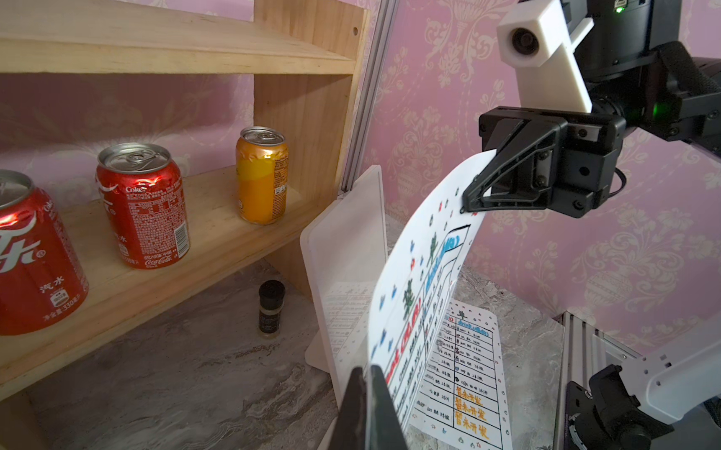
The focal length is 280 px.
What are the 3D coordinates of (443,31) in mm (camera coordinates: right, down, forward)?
(205, -446, 677)

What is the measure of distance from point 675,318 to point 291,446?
0.833 metres

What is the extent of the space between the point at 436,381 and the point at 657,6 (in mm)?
533

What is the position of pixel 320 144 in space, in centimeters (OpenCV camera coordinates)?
(-5.8, -11.2, 41.9)

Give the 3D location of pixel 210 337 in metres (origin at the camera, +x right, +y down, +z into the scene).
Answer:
(-0.255, 0.180, 0.492)

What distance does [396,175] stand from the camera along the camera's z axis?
0.896 meters

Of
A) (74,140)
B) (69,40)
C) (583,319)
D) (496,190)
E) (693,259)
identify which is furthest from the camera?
(583,319)

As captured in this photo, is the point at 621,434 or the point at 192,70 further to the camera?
the point at 621,434

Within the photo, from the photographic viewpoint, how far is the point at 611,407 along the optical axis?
41.8 cm

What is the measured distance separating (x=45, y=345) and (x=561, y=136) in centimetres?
43.2

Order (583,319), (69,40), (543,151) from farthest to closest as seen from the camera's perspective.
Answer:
1. (583,319)
2. (543,151)
3. (69,40)

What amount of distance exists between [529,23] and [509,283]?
0.765 metres

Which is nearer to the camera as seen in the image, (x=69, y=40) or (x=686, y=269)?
(x=69, y=40)

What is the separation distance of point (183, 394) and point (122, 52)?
0.429 meters

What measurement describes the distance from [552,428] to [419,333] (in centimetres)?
52.7

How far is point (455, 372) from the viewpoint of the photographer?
0.537 m

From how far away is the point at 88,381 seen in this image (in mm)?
410

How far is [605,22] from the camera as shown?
0.678 feet

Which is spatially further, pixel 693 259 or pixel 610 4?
pixel 693 259

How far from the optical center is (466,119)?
71.9 cm

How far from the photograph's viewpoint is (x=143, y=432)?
15.01 inches

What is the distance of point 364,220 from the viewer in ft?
1.413

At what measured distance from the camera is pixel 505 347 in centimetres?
60.8
